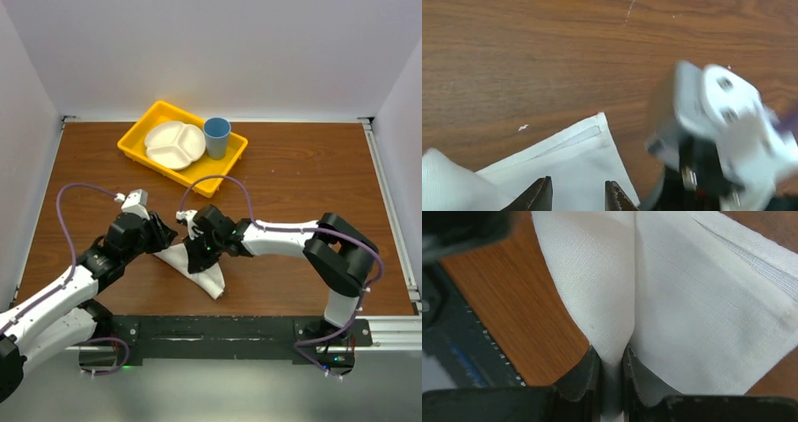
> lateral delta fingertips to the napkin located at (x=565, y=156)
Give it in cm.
Something like 1.5 centimetres to the left.
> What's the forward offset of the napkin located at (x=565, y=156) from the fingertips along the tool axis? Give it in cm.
Roughly 8.1 centimetres ahead of the tips.
